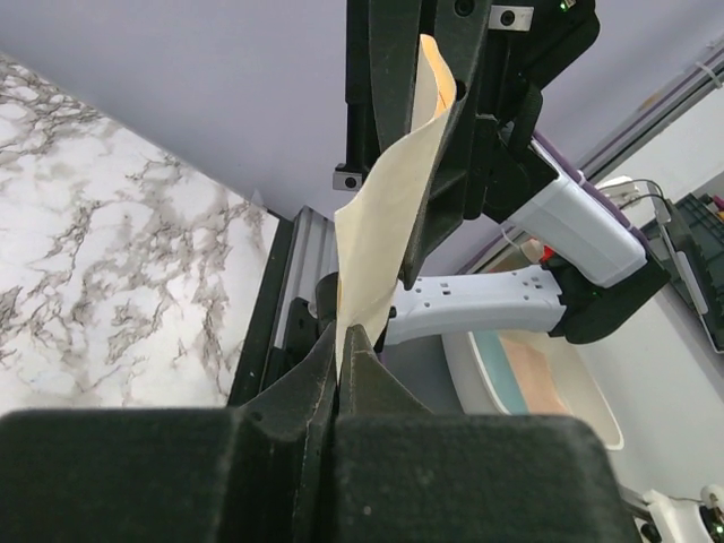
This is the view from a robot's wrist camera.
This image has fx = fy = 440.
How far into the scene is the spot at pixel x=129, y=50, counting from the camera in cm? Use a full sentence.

The photo places the spot at pixel x=129, y=50 at a depth of 57 cm.

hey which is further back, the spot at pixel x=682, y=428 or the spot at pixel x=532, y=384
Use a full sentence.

Between the spot at pixel x=682, y=428 and the spot at pixel x=532, y=384, the object deeper in the scene is the spot at pixel x=682, y=428.

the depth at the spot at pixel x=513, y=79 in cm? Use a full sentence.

The z-distance from the camera to the spot at pixel x=513, y=79 is 27 cm.

